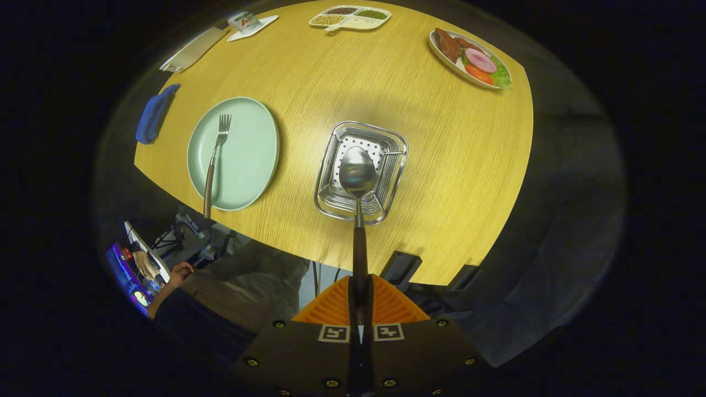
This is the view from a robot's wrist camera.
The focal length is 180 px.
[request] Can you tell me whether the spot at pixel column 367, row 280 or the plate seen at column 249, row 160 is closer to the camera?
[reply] The spot at pixel column 367, row 280.
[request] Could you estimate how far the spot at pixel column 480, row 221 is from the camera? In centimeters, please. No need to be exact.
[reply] 29 cm.
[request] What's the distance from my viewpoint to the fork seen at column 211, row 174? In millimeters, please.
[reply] 233 mm.
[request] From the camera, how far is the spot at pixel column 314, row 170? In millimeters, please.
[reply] 263 mm.
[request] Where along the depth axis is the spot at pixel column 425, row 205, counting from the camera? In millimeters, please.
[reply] 278 mm.
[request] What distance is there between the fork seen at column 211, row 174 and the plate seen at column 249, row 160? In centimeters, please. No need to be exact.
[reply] 8 cm.
